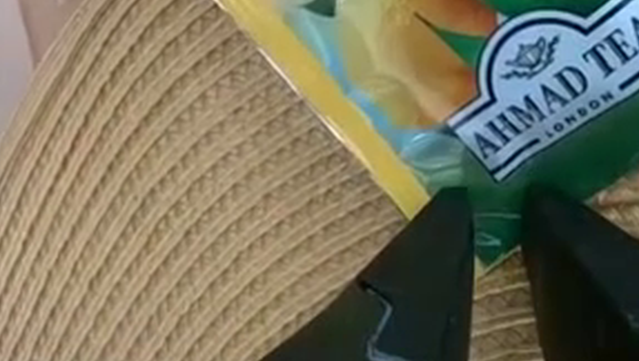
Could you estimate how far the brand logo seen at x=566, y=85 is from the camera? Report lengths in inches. around 3.3 inches
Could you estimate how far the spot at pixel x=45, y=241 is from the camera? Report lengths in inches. around 5.7 inches
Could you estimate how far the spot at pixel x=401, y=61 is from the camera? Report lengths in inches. around 3.6 inches
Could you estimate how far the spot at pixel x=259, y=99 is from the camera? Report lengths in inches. around 4.6 inches
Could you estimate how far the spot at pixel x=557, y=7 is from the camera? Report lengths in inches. around 3.2 inches
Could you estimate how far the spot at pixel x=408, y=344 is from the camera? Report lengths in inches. around 2.5 inches
